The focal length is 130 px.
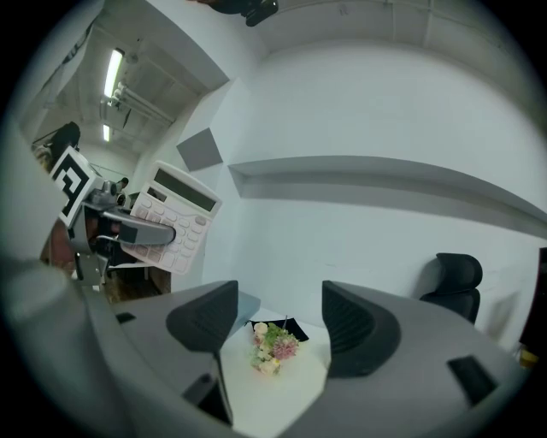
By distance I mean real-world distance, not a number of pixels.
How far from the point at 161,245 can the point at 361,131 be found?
28.02 inches

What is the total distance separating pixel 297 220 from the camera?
25.07 inches

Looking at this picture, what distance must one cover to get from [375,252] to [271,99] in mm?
1037

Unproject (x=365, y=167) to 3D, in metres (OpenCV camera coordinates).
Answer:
(0.385, -0.215, 0.473)

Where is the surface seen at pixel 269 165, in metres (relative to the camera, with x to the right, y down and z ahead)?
(-0.034, -0.264, 0.633)

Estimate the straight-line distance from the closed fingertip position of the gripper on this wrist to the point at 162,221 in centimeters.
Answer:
17.5

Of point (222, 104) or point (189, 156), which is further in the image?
point (189, 156)

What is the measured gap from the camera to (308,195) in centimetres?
63.6

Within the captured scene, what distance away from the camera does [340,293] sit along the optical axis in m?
0.07

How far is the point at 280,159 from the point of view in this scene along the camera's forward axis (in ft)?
1.82

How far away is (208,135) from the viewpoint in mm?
575

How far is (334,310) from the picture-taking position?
6.8 cm

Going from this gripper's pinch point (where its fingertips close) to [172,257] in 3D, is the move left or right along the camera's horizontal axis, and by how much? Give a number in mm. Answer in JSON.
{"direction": "left", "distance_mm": 163}

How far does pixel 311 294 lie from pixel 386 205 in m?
0.54

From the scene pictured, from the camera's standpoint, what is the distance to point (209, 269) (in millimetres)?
627

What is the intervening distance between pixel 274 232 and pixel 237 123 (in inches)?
27.99

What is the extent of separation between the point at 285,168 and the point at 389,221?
0.56 metres

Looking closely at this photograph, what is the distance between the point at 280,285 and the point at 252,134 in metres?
0.82

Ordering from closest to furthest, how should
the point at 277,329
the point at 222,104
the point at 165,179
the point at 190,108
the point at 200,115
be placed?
the point at 165,179
the point at 277,329
the point at 222,104
the point at 200,115
the point at 190,108

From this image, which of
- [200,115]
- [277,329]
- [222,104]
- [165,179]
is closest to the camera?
[165,179]

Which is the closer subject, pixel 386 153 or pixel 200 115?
pixel 386 153

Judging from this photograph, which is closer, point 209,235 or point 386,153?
point 386,153

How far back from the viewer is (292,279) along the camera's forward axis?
1.942 feet

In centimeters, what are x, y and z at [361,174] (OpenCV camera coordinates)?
(41.3, -20.3, 53.9)

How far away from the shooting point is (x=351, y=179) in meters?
0.56

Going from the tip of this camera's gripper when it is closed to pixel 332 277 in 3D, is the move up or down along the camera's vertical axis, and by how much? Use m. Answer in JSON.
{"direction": "down", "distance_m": 0.220}

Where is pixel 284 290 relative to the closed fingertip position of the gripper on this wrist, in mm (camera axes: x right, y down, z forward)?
(46, 315, 488)
